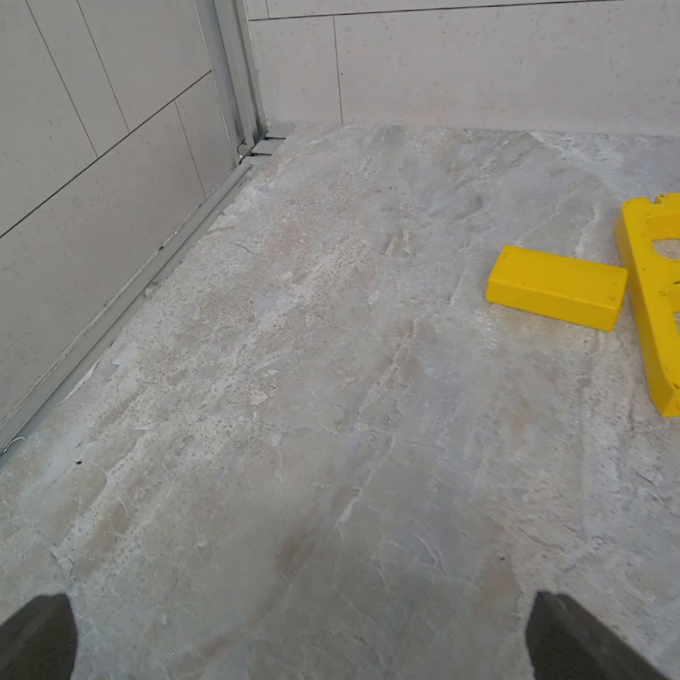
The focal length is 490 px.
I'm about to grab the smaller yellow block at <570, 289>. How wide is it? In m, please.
Something like 0.030m.
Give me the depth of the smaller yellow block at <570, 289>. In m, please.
Roughly 0.235m.
